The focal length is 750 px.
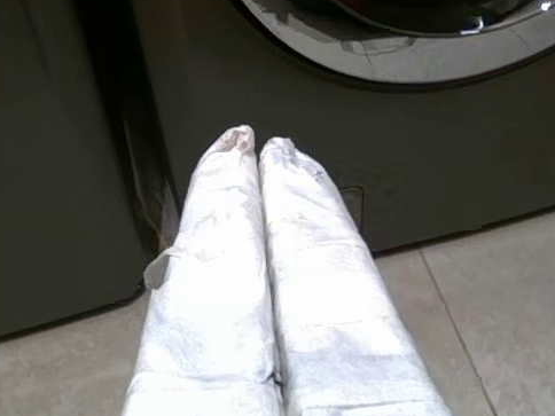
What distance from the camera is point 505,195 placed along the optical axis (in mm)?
1031

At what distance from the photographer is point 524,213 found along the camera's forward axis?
107.4 cm

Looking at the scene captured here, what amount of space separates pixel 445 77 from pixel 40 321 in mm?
595

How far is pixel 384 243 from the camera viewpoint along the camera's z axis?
1033 mm

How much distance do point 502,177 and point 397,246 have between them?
6.34 inches

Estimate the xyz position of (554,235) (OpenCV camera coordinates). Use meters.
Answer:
(0.369, 0.038, 1.072)

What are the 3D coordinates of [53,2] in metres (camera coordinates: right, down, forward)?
(-0.214, -0.195, 0.696)

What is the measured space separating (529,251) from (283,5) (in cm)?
53.0

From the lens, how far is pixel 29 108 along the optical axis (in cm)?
75.4

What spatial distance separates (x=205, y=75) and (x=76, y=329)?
1.424 feet

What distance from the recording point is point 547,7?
0.815 meters

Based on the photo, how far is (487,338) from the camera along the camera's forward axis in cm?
96.6

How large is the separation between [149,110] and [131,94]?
2.8 centimetres

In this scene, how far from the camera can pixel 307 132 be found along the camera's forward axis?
85.6 cm

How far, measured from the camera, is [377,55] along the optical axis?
79.3 cm

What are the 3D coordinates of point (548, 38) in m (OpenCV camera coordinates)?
(0.284, -0.181, 0.842)

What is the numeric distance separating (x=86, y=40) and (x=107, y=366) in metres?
0.435

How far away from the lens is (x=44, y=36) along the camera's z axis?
71.0cm
